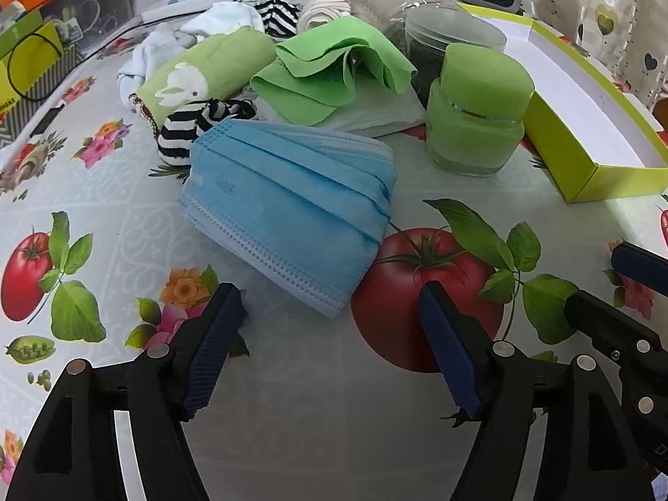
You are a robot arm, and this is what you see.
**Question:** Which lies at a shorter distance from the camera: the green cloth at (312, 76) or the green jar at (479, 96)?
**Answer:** The green jar

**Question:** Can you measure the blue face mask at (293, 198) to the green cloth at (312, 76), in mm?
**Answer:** 85 millimetres

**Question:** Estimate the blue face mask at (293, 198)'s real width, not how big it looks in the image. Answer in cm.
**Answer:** 8.2 centimetres

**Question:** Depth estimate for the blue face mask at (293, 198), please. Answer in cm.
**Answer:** 11.2 centimetres

